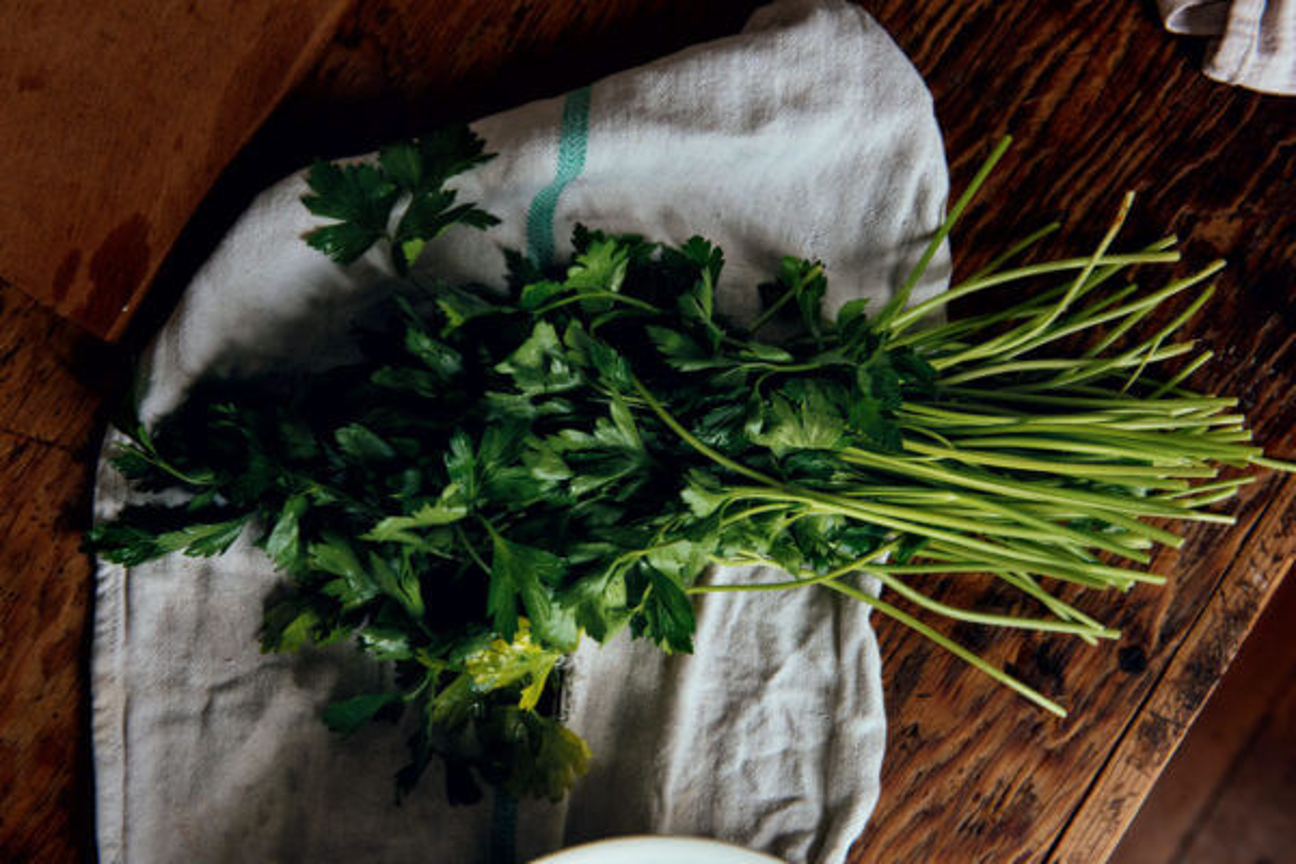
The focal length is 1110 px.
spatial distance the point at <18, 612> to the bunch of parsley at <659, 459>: 23cm
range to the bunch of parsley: 34cm
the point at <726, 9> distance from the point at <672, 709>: 24cm
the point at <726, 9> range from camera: 39cm
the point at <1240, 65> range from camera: 39cm
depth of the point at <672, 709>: 38cm
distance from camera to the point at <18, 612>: 38cm
